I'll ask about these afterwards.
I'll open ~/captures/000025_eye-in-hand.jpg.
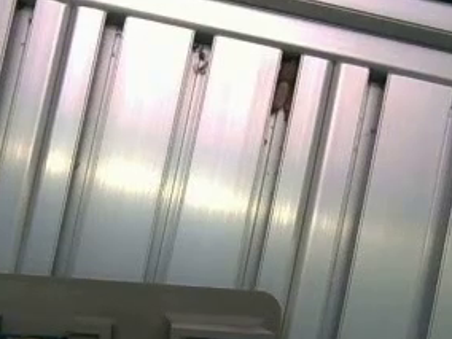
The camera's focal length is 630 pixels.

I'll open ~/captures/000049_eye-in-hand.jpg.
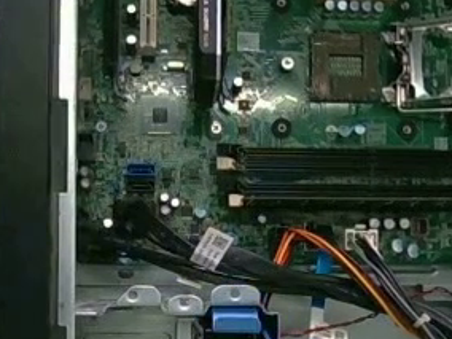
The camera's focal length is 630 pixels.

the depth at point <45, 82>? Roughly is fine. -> Looks like 0.21 m.
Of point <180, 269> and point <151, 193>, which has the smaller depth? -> Point <180, 269>.
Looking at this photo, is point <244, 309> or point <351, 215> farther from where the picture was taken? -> Point <351, 215> is farther.
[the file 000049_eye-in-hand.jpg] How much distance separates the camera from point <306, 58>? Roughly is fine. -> Point <306, 58> sits about 0.39 m away.
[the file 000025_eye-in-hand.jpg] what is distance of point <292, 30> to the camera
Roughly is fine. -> 0.30 m from the camera.
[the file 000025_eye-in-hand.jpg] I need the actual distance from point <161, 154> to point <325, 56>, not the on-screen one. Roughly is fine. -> Close to 0.09 m.
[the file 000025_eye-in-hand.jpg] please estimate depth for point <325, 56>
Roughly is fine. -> About 0.30 m from the camera.
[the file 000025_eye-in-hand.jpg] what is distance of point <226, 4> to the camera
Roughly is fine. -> About 0.30 m from the camera.
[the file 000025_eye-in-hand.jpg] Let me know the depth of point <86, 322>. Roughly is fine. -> Maybe 0.26 m.
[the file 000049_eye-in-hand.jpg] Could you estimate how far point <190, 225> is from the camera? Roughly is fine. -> About 0.36 m from the camera.
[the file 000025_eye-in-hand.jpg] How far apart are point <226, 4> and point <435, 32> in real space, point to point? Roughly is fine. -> Just about 0.10 m.
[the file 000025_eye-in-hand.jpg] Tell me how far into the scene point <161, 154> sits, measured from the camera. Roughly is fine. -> Roughly 0.28 m from the viewpoint.
